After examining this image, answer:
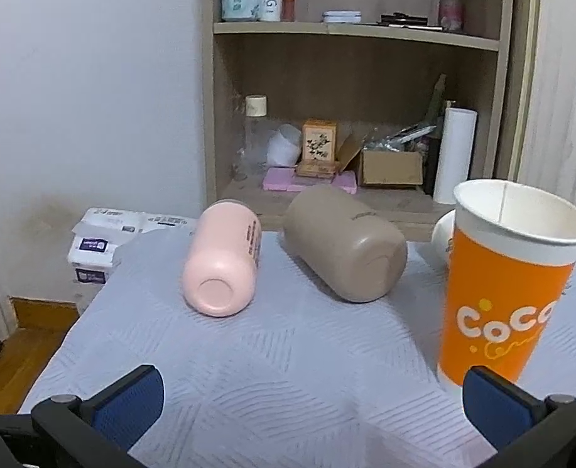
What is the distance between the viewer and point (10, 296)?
1.391 meters

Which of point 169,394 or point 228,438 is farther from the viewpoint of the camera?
point 169,394

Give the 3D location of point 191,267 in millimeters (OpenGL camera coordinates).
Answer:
(-74, -25, -354)

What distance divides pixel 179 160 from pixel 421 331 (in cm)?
92.9

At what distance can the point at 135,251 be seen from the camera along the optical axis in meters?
0.474

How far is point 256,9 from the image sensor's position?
0.704 metres

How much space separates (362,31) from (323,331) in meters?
0.522

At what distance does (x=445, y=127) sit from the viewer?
2.606ft

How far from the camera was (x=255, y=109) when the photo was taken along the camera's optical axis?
880 millimetres

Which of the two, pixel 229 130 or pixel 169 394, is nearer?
pixel 169 394

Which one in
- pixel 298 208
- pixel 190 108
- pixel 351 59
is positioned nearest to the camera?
pixel 298 208

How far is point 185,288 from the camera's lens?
358mm

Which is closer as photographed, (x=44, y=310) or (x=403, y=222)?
(x=403, y=222)

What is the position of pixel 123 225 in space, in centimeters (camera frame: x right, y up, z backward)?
(-36.3, 2.1, -98.8)

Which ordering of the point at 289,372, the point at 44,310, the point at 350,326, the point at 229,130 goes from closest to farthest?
the point at 289,372 → the point at 350,326 → the point at 229,130 → the point at 44,310

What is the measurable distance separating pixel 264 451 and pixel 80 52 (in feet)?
3.706

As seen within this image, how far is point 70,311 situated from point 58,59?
784 mm

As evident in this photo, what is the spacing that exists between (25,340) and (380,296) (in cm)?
143.2

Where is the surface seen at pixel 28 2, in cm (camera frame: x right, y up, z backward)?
(-69.4, 62.4, -99.5)

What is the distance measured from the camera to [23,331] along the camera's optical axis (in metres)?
1.424

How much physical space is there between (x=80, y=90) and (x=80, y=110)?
0.056 metres

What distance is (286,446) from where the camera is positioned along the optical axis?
256mm

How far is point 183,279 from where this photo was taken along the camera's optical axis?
35.8cm
